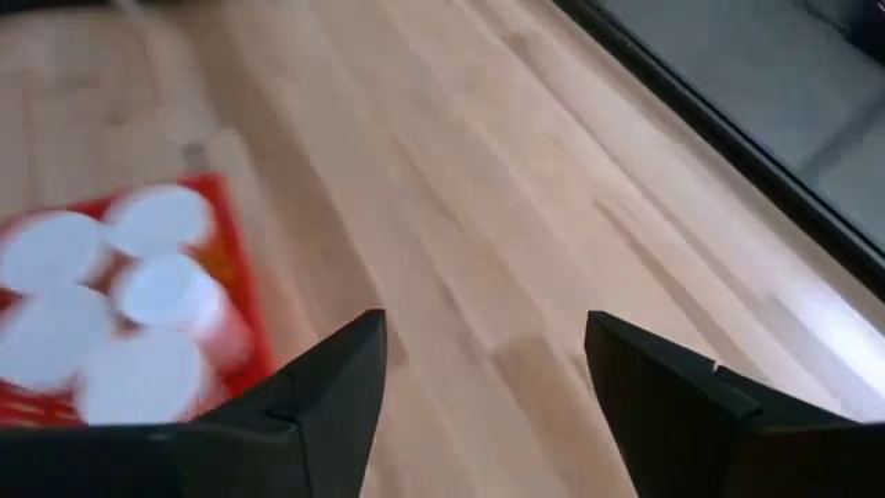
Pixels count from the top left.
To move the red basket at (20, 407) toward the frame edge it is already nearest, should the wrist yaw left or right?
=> right
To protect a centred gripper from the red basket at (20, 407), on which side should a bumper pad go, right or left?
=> left
